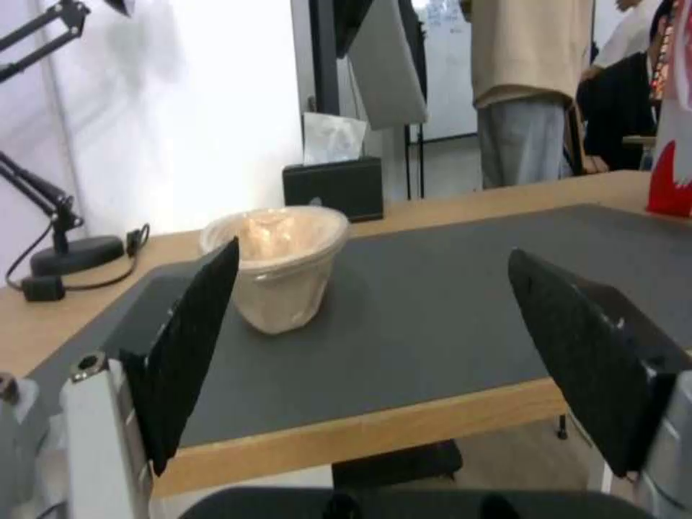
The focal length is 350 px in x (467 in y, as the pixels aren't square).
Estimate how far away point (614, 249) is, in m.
0.444
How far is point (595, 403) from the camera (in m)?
0.086
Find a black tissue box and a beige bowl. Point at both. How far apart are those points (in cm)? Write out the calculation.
Black tissue box: pixel (347, 186), depth ≈ 70.1 cm
Beige bowl: pixel (287, 260), depth ≈ 28.1 cm
Gap in the image plane ≈ 12.1 cm
Depth gap = 70.1 - 28.1 = 42.0 cm
Straight-line distance = sqrt(gap in the image plane^2 + depth gap^2) = sqrt(12.1^2 + 42.0^2) = 43.7 cm
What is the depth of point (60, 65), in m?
0.767
